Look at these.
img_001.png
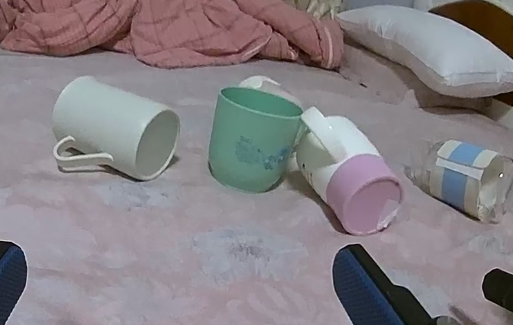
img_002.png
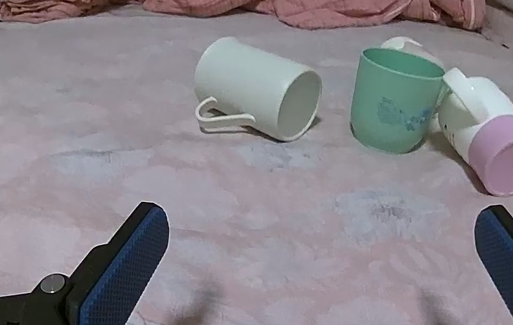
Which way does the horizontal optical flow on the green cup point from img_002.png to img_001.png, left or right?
left
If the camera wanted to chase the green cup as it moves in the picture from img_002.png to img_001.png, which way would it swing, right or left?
left
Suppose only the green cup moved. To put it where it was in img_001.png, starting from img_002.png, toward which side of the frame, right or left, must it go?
left
